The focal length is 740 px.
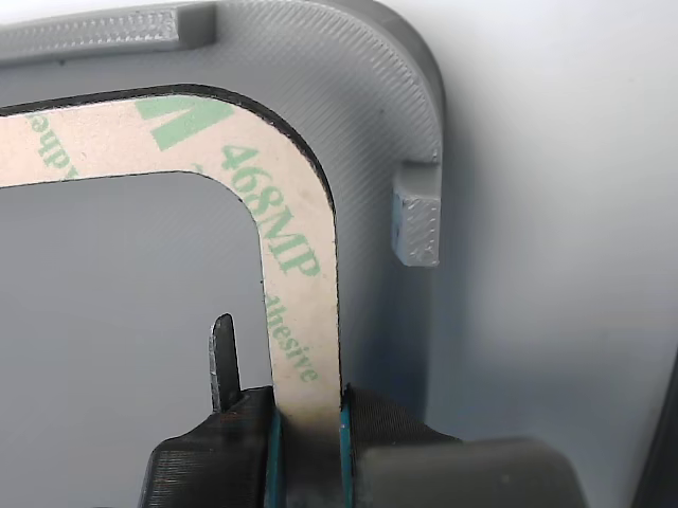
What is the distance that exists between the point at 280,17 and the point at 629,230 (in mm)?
116

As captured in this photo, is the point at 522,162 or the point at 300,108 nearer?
the point at 300,108

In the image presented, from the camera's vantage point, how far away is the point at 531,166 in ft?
0.61

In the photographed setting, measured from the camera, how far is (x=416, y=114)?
13.3cm

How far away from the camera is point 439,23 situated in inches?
6.88

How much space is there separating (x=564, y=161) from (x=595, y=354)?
0.06 m

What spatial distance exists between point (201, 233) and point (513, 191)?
0.280 ft

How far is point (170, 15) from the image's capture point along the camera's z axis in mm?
111

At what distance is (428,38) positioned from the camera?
0.18 metres

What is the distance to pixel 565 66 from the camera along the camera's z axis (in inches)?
6.87

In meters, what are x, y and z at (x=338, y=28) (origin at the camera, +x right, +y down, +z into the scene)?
(-0.002, -0.045, 0.128)

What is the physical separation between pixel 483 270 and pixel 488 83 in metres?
0.05

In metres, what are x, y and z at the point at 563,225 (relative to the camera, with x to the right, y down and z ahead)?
(0.058, -0.012, 0.193)

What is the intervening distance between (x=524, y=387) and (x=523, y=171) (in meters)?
0.07

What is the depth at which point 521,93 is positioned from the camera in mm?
180

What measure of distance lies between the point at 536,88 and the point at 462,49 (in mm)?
22

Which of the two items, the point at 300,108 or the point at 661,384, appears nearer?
the point at 300,108

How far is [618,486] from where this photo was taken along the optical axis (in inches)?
8.97

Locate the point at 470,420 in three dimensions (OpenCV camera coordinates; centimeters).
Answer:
(3.7, 4.7, 22.2)

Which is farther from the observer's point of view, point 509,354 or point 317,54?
point 509,354

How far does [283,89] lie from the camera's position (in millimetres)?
133
